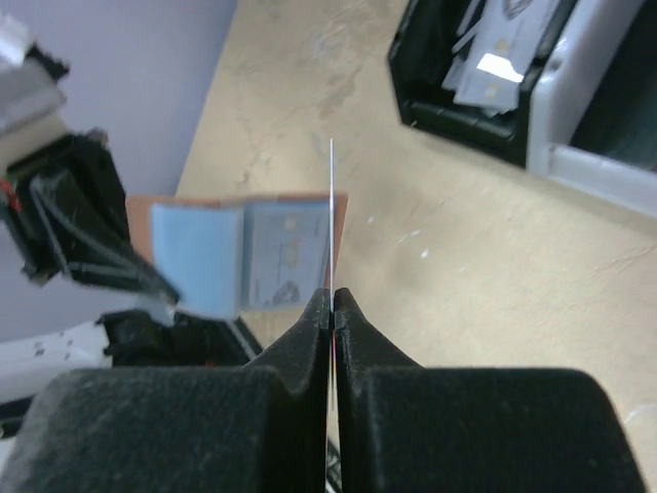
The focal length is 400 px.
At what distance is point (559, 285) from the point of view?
0.289 meters

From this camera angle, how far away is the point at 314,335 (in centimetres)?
9.7

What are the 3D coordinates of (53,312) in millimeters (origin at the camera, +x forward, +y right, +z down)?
(741, -523, 113)

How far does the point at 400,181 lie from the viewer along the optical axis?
387 mm

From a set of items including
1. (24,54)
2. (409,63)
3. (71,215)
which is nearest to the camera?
(24,54)

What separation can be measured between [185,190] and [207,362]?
298mm

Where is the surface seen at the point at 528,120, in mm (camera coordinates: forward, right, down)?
(249, 120, -82)

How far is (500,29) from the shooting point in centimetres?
30.5

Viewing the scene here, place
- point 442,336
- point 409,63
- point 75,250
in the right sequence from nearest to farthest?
point 75,250 < point 409,63 < point 442,336

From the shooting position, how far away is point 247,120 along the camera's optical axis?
0.570 metres

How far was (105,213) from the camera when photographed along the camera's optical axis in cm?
27.4

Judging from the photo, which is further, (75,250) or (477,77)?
(477,77)

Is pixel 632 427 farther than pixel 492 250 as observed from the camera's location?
No

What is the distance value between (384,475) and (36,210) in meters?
0.291

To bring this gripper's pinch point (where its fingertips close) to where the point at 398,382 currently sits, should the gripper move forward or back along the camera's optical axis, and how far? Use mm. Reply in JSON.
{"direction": "back", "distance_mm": 116}

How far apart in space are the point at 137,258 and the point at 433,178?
0.829 ft

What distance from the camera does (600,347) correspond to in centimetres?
27.0

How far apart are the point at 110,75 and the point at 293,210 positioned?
49.1cm

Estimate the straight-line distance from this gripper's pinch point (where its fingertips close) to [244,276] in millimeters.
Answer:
162

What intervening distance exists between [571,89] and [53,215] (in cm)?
32.7

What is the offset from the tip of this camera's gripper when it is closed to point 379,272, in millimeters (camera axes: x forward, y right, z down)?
(251, 45, 5)

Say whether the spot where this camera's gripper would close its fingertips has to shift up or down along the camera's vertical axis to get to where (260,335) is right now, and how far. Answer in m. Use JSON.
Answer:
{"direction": "down", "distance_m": 0.094}

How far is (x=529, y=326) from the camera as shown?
302 mm

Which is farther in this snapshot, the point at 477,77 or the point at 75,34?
the point at 75,34

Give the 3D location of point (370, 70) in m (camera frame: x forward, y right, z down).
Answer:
(0.420, 0.036, -0.190)

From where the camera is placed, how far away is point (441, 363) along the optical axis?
1.148 feet

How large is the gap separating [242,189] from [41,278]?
318 mm
